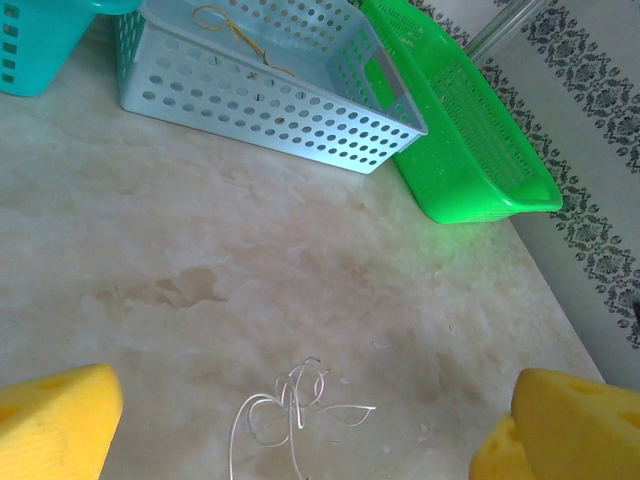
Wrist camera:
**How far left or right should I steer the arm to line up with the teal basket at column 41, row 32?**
Left: 0.142m

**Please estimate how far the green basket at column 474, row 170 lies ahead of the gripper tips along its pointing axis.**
0.326m

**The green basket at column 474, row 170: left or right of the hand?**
Right

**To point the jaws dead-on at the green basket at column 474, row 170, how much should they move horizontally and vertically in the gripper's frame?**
Right: 0.162m / down: 0.037m

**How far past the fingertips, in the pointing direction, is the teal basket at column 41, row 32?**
0.157m

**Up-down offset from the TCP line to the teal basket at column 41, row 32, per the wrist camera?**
Up: 0.082m

